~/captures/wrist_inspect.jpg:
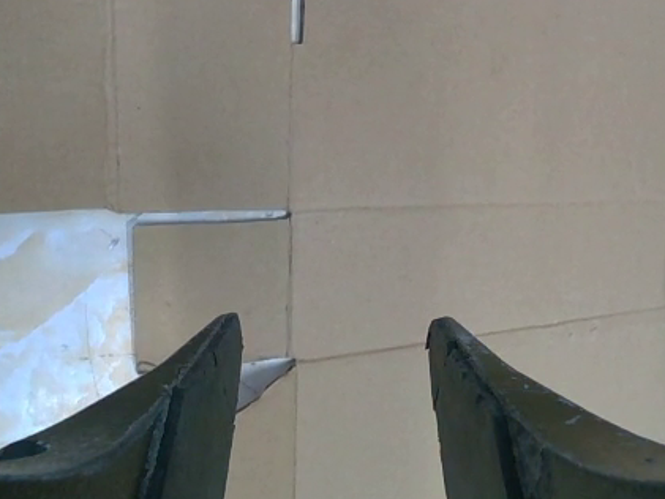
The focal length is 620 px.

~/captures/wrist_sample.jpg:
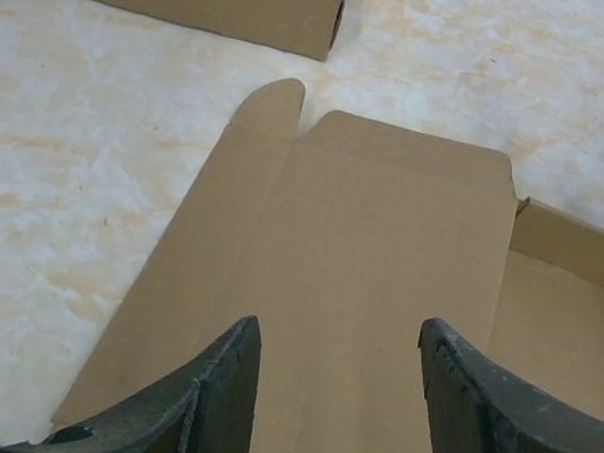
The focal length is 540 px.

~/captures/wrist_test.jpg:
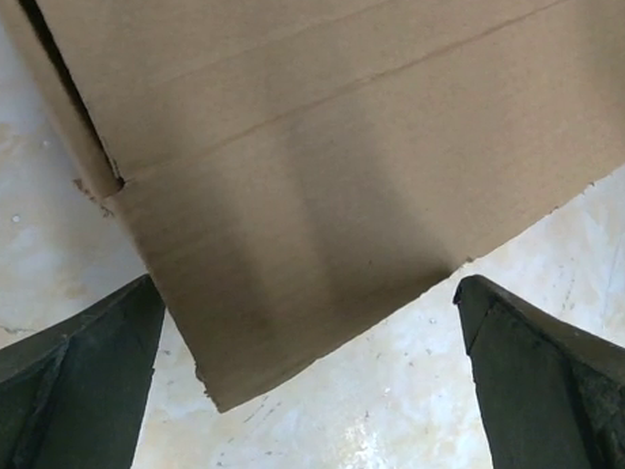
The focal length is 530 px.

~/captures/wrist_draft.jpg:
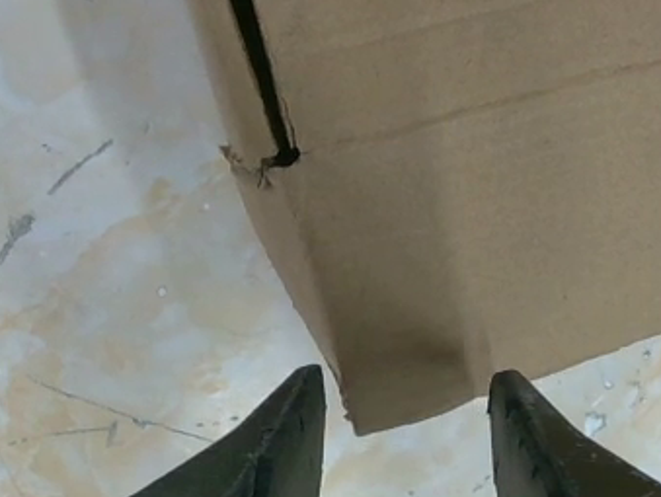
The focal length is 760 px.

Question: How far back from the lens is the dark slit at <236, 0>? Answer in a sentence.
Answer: As far as I can tell, the dark slit at <236, 0> is 0.14 m from the camera.

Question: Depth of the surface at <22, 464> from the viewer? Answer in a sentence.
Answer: The surface at <22, 464> appears at a camera distance of 0.20 m.

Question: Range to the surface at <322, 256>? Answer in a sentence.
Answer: Relative to the camera, the surface at <322, 256> sits at a depth of 0.15 m.

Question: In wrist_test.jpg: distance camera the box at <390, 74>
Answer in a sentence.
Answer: From where the picture was taken, the box at <390, 74> is about 0.14 m away.

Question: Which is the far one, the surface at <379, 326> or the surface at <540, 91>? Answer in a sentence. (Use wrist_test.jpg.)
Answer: Between the surface at <379, 326> and the surface at <540, 91>, the one lying at greater depth is the surface at <379, 326>.

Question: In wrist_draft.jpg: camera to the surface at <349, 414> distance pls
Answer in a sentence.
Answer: The camera is separated from the surface at <349, 414> by 0.15 m.

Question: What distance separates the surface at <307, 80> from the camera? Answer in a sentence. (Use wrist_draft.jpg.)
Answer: The camera depth at the surface at <307, 80> is 0.14 m.

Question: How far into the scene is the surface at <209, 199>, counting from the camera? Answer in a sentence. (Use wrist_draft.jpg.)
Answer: The photo places the surface at <209, 199> at a depth of 0.20 m.

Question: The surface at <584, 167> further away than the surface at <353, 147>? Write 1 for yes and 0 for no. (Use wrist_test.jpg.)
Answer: 1

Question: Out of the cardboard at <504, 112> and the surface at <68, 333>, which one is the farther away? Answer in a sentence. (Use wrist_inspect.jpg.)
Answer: Between the cardboard at <504, 112> and the surface at <68, 333>, the object deeper in the scene is the cardboard at <504, 112>.

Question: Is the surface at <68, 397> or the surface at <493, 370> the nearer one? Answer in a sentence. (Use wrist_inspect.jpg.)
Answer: Out of the surface at <68, 397> and the surface at <493, 370>, closest to the camera is the surface at <493, 370>.

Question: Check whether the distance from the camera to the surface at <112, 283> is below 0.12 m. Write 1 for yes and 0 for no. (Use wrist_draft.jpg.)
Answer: 0

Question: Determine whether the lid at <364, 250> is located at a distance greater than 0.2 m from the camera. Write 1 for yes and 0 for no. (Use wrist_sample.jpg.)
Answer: 1

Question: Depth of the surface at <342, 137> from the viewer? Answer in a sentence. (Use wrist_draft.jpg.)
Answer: The distance between the lens and the surface at <342, 137> is 0.14 m.

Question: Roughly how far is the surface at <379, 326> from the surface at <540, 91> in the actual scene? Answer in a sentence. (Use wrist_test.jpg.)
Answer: The estimated distance from the surface at <540, 91> to the surface at <379, 326> is 0.12 m.

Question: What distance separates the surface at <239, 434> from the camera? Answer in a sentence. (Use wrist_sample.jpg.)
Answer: From where the picture was taken, the surface at <239, 434> is about 0.12 m away.

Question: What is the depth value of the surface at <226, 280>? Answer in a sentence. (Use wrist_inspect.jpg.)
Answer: Measured from the camera, the surface at <226, 280> is 0.23 m away.

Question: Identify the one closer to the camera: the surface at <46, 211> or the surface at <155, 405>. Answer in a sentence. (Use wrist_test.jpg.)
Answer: Weighing the surface at <46, 211> against the surface at <155, 405> for camera distance, the nearer is the surface at <46, 211>.

